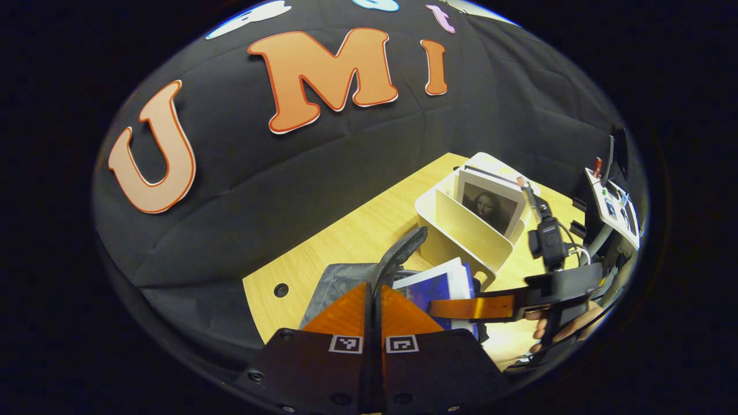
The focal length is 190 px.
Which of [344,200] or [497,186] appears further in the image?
[344,200]

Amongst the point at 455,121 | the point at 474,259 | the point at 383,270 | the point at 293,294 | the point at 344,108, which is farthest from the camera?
the point at 455,121

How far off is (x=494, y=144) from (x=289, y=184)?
133.4 centimetres

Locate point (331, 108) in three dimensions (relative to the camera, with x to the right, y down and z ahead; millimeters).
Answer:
(-87, -284, 378)

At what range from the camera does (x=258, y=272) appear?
0.555 m

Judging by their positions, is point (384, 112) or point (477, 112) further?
point (477, 112)

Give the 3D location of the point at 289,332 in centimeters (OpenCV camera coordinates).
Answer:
(-3.7, 6.6, 6.4)

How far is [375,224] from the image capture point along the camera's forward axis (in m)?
0.617

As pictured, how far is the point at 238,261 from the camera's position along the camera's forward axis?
1.568 ft

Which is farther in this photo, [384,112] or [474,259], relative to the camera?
[384,112]

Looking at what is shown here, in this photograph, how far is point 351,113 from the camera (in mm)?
424

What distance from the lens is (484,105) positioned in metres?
0.754

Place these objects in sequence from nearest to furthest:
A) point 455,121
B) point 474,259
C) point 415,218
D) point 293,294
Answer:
point 474,259 → point 293,294 → point 415,218 → point 455,121

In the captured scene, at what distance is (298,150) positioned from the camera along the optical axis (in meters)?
0.404

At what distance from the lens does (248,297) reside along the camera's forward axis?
477mm

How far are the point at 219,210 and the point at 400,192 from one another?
0.621 metres

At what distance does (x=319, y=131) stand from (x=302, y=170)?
12.2 cm

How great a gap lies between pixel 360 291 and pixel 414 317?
49 millimetres

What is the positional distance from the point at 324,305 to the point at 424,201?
365 millimetres

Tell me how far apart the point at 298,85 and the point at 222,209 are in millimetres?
381

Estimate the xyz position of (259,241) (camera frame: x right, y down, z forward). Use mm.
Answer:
(-336, 107, 494)

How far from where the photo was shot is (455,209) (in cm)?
39.0

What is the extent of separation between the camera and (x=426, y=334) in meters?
0.065
